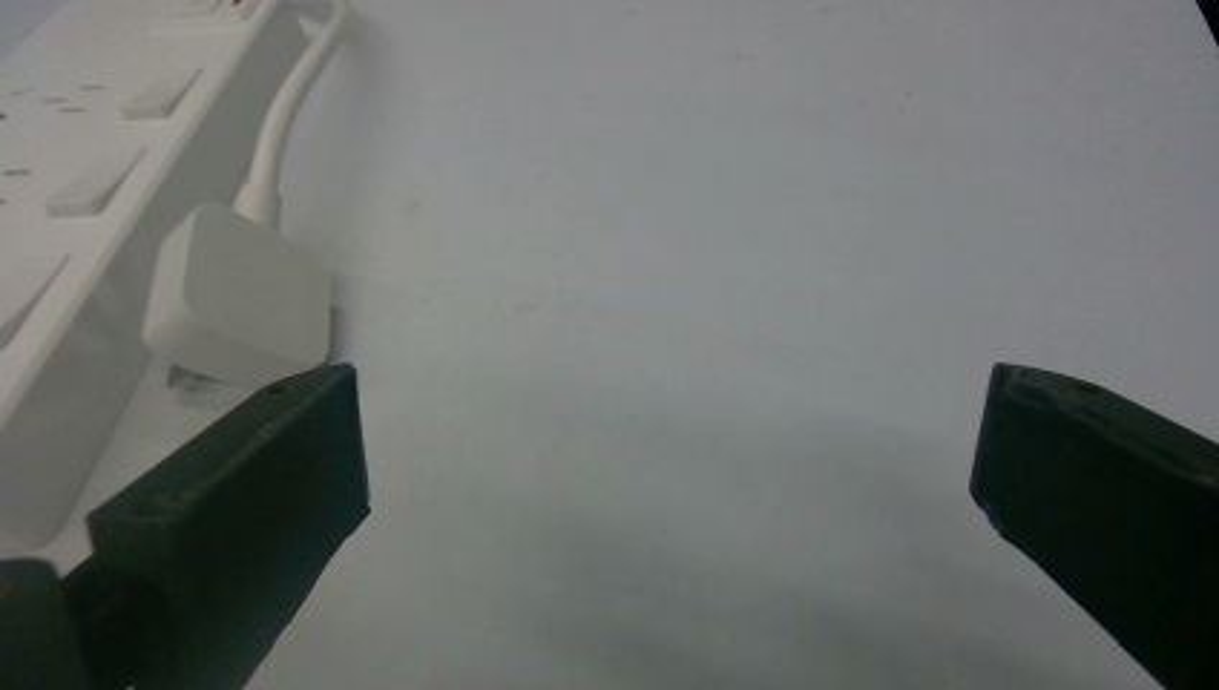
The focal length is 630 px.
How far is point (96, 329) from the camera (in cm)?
14.7
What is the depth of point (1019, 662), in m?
0.112
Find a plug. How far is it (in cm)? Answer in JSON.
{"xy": [240, 303], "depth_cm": 13.6}
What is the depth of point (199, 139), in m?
0.188
